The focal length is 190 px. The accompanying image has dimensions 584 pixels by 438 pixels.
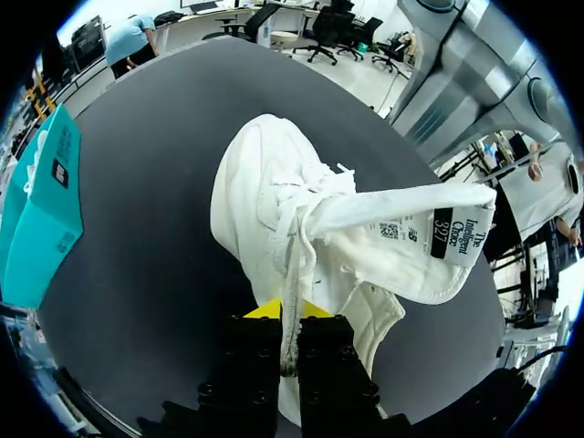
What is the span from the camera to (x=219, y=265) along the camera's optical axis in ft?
0.709

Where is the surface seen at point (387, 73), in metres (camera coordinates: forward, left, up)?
(2.475, -1.851, 2.861)

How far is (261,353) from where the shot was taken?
0.207 ft

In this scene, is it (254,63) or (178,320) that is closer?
(178,320)

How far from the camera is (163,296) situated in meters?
0.189

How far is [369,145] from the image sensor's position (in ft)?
1.103

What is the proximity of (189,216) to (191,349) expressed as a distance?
170 millimetres

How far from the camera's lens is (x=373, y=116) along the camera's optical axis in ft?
1.253

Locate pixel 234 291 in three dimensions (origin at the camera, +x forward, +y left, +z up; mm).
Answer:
(209, 64, -79)

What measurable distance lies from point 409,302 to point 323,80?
0.540 meters

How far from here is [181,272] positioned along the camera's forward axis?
204 millimetres

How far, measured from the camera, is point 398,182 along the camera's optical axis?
317 millimetres

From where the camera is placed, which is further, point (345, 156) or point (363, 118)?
point (363, 118)

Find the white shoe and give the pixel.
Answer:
[274,201]

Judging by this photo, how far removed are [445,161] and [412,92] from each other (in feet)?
1.036

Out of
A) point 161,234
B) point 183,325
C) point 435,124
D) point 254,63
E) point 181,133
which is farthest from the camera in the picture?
point 435,124

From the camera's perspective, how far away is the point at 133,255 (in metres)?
0.196

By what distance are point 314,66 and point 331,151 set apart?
2.493m
